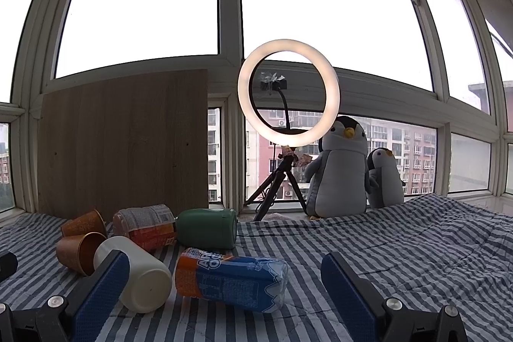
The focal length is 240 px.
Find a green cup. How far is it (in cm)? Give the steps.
Location: (206, 227)
Endpoints: (176, 229), (237, 229)
Apparent size = 237 − 176 = 61 px
True size ≈ 11.2 cm
Distance = focal length × true size / apparent size = 240 × 11.2 / 61 = 44.1 cm
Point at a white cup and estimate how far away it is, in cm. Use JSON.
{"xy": [137, 277], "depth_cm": 22.8}
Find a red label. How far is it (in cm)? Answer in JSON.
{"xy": [146, 225], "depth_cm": 37.8}
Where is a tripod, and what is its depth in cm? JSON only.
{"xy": [279, 179], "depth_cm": 57.1}
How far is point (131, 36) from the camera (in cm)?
59.8
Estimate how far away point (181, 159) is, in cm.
57.7
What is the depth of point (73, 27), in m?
0.581
